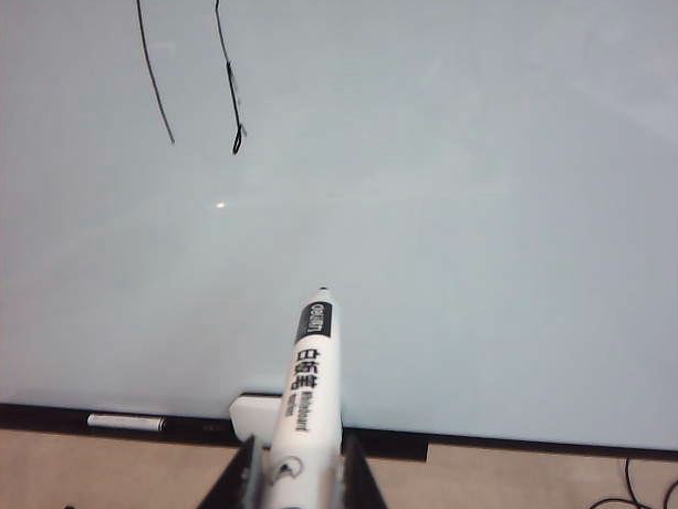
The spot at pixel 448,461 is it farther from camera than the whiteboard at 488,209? Yep.
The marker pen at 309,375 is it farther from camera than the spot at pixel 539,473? Nope.
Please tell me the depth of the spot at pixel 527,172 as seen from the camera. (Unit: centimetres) 41.6
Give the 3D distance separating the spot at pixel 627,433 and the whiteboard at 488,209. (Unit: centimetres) 28.5
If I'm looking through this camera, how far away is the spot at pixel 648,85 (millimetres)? 369
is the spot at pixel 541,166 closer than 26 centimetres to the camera Nope.
